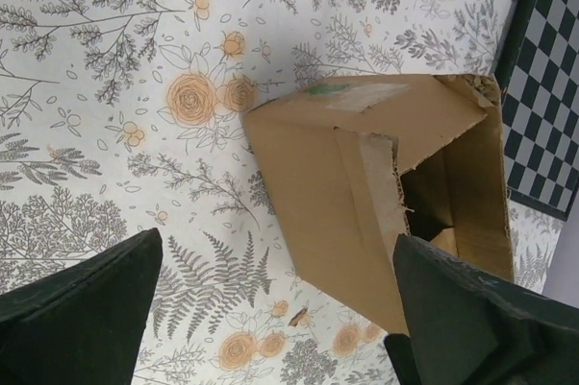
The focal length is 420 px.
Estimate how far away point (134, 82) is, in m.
0.292
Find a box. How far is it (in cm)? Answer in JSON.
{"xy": [376, 146], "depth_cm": 21.8}
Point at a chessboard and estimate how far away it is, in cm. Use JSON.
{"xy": [566, 42], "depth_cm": 56.5}
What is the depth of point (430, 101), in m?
0.264
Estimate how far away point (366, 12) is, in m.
0.392
